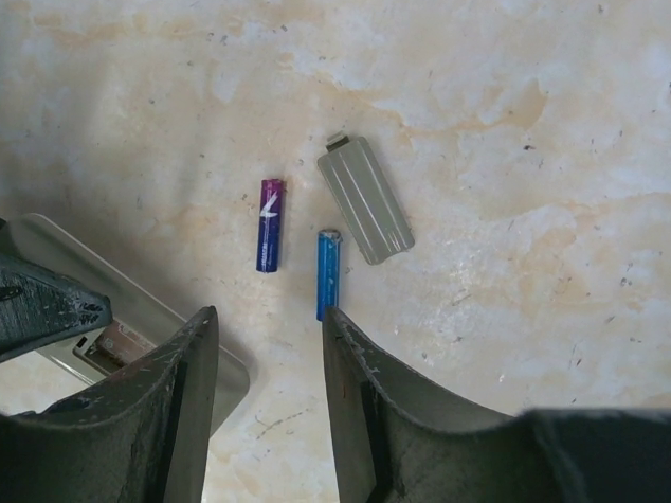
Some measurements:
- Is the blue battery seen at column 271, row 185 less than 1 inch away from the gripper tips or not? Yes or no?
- no
